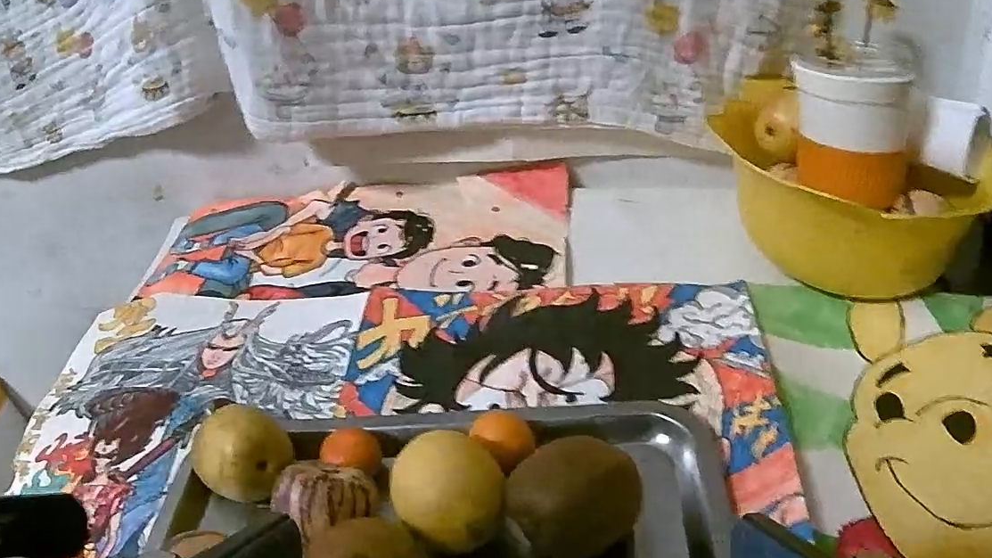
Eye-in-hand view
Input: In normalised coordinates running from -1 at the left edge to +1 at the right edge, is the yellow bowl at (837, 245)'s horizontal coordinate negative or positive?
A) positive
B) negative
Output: A
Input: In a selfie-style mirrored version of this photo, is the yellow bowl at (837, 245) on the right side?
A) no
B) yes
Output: A
